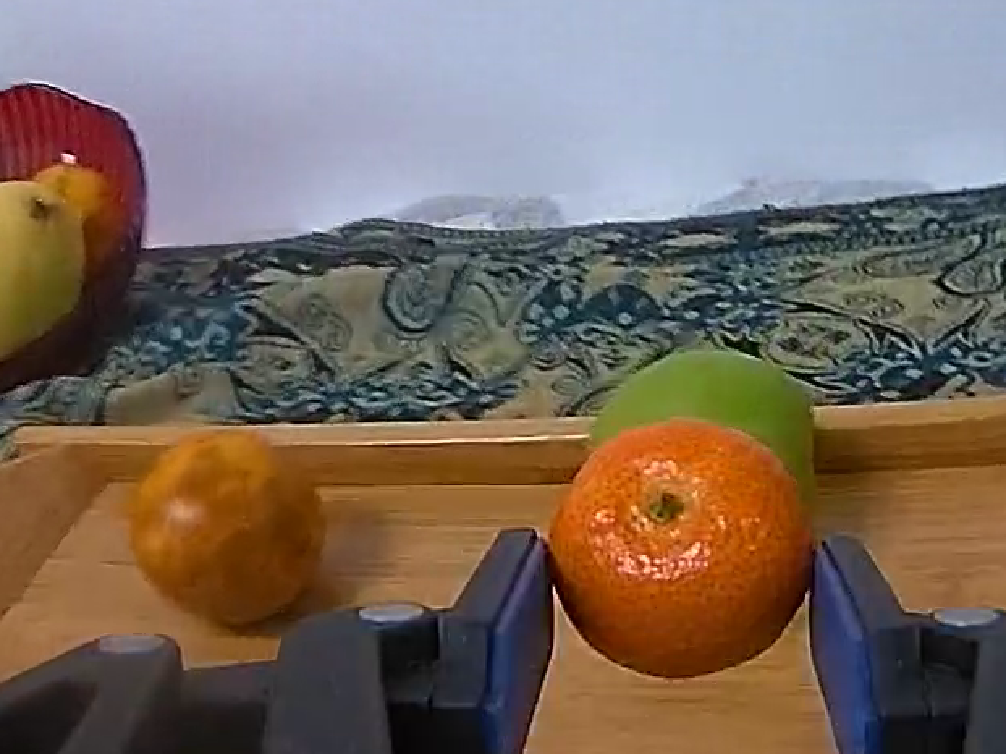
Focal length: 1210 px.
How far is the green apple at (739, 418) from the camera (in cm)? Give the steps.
Physical span ~ 4.8 cm
Edge pixels: (622, 384), (813, 440)
Span in the image = sqrt((813 - 622)**2 + (440 - 384)**2) = 199 px
Distance = focal length * physical span / span in the image = 1210 * 4.8 / 199 = 29.2 cm
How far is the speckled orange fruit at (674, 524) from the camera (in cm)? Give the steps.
Physical span ~ 3.0 cm
Edge pixels: (645, 428), (719, 669)
Span in the image = sqrt((719 - 645)**2 + (669 - 428)**2) = 252 px
Distance = focal length * physical span / span in the image = 1210 * 3.0 / 252 = 14.4 cm
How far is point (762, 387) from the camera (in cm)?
28.6
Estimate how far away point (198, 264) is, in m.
0.62
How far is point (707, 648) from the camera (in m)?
0.13
